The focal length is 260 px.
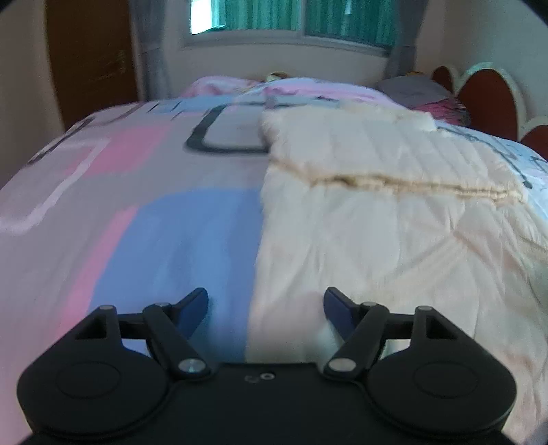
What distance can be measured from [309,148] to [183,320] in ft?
0.788

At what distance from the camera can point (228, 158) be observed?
1.034 feet

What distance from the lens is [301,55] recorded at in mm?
1493

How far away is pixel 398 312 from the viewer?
0.503 feet

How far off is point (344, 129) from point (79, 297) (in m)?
0.362

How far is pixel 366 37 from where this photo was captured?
141.3 centimetres

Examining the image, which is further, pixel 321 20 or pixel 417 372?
pixel 321 20

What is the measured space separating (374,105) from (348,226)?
0.387 meters

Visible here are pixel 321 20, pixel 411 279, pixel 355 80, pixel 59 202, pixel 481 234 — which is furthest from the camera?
pixel 355 80

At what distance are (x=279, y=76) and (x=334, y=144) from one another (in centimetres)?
141.1

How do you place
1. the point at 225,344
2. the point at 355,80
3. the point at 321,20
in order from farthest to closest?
the point at 355,80 → the point at 321,20 → the point at 225,344

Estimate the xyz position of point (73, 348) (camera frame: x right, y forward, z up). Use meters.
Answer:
(-0.061, 0.054, -0.035)

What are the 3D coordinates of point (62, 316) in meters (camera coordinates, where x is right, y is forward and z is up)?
(-0.170, 0.146, -0.067)

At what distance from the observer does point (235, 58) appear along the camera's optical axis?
58.04 inches

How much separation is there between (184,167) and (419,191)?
28.6 centimetres

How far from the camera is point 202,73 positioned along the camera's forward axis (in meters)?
1.515

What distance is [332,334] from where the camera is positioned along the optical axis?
0.139 m

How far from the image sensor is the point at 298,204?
0.751 feet

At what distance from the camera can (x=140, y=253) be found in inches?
7.82

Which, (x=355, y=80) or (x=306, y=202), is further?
(x=355, y=80)

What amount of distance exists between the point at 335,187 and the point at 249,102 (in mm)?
374

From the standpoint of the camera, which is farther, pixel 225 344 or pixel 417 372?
pixel 225 344

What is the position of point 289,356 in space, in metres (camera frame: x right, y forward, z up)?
(0.010, 0.131, -0.069)
